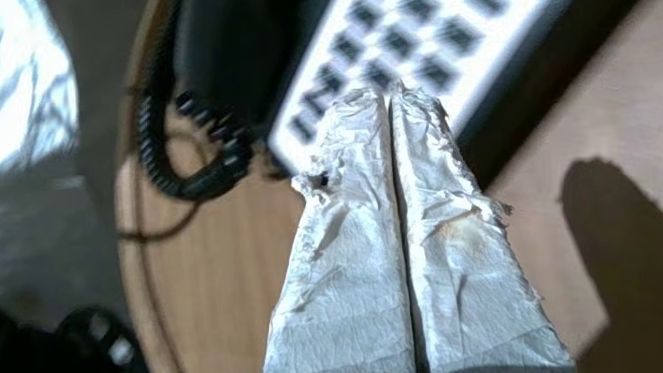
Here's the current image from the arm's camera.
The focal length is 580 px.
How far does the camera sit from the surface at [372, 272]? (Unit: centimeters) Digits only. 8.0
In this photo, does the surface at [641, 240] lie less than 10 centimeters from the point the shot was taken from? no
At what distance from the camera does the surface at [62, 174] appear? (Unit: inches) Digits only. 23.4
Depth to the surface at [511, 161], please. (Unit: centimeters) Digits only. 22.5
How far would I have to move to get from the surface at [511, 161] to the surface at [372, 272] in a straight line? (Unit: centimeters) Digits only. 16.0
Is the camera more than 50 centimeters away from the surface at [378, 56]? no
